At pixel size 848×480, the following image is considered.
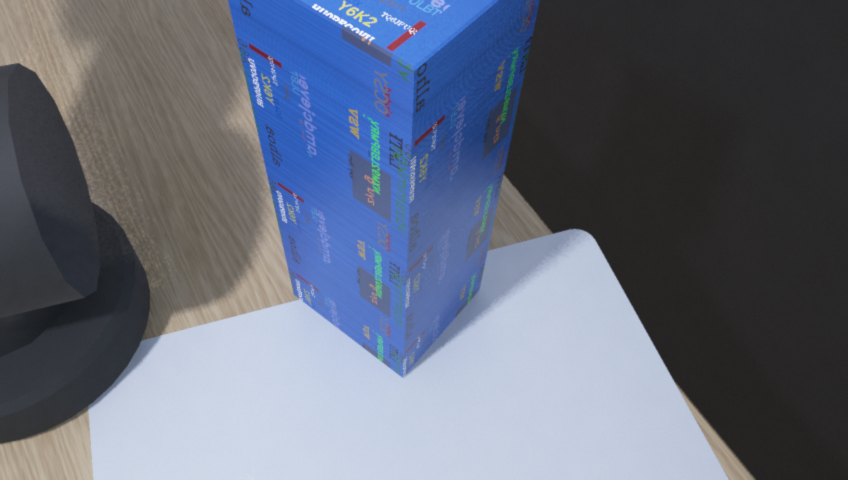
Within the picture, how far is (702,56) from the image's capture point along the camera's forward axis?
614mm

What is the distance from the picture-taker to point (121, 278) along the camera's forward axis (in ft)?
1.15

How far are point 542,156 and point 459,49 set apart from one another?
0.73 m

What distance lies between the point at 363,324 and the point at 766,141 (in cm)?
41.7

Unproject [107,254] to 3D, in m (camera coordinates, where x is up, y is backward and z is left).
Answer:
(-0.007, -0.358, 0.160)

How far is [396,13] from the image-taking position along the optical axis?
8.05 inches

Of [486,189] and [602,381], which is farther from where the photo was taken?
[602,381]

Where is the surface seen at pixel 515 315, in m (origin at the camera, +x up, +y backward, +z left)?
(-0.041, -0.387, -0.050)

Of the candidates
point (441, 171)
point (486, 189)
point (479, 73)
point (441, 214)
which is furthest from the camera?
point (486, 189)

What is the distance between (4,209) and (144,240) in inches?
5.99

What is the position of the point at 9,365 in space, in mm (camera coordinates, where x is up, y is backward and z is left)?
(-57, -323, 189)

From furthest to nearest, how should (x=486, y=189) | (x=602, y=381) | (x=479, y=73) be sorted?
1. (x=602, y=381)
2. (x=486, y=189)
3. (x=479, y=73)

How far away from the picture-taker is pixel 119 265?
13.96 inches

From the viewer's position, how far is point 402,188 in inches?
9.36

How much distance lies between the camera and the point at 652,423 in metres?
0.36

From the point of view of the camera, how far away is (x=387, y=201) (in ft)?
0.82

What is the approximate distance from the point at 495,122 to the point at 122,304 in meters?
0.20

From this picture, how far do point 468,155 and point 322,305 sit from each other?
143mm

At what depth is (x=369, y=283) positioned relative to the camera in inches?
12.19

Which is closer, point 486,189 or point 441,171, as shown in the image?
point 441,171

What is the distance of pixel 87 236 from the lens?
327 millimetres

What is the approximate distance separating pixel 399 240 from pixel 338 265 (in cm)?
6.3

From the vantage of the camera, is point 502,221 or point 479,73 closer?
point 479,73
